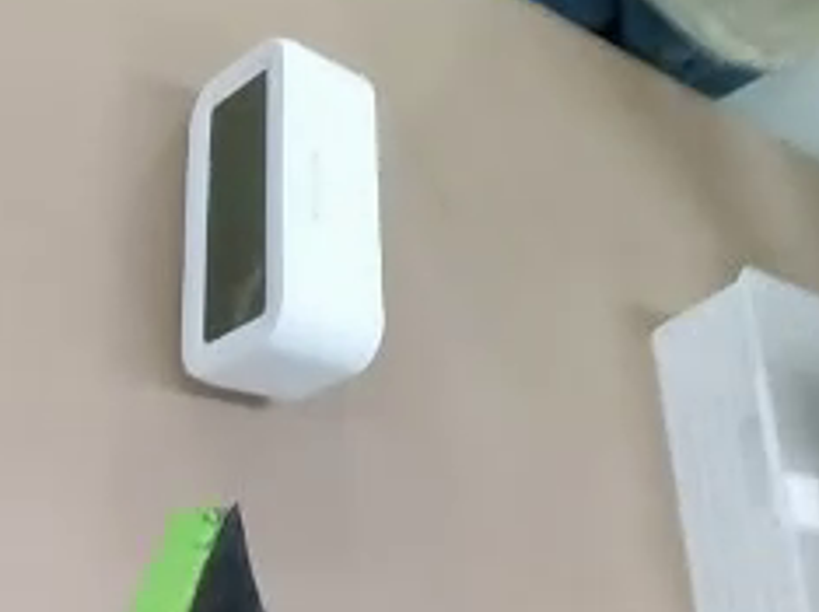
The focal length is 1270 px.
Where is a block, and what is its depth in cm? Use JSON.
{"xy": [281, 215], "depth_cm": 46.2}
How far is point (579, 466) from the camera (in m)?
0.632
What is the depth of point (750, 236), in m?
0.868
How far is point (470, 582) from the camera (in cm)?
54.4
